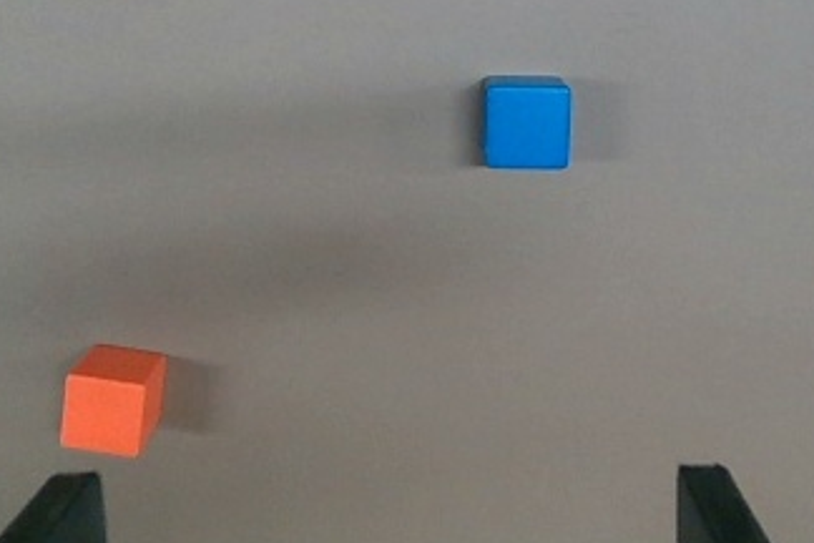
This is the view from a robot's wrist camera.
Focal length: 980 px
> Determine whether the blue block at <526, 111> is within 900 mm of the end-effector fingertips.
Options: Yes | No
Yes
